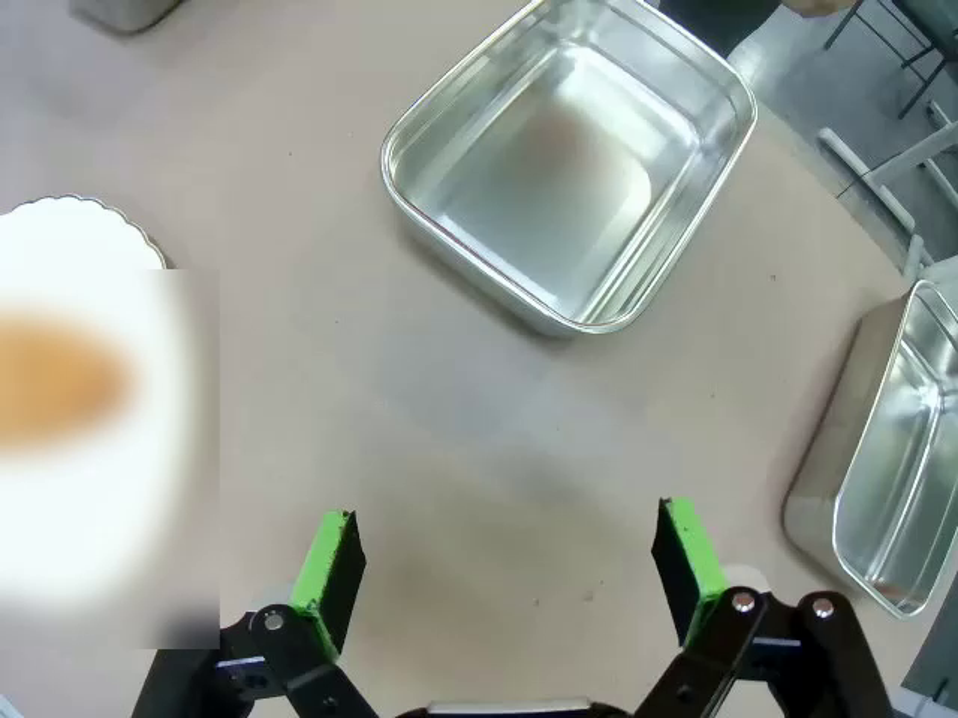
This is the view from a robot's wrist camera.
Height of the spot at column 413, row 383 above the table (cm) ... 0.0
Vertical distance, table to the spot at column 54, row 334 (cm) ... 1.6
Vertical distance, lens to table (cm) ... 25.0
